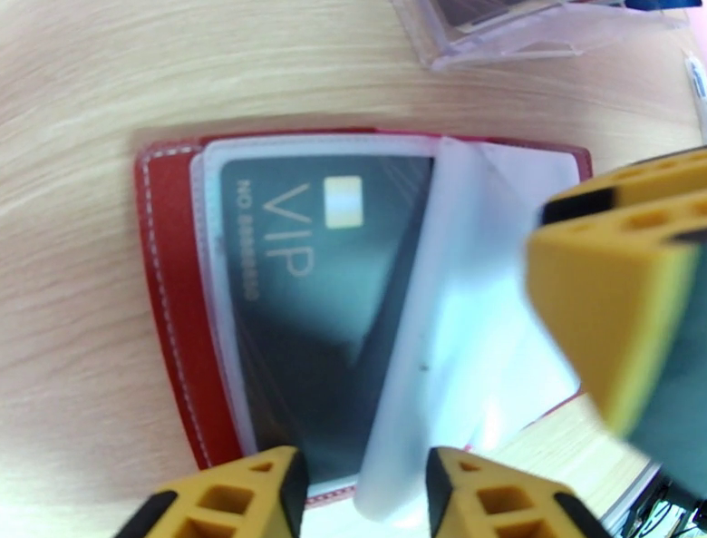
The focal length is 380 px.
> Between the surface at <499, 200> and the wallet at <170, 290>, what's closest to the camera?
The wallet at <170, 290> is closer to the camera.
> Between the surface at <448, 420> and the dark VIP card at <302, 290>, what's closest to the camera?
The dark VIP card at <302, 290> is closer to the camera.
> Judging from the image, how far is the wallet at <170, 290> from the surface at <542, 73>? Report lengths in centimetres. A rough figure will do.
About 15 cm apart.
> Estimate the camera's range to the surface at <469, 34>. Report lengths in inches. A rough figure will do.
Depth: 4 in.
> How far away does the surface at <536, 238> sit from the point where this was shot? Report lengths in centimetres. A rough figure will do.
Roughly 7 cm.
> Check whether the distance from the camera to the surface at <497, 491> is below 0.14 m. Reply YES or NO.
YES
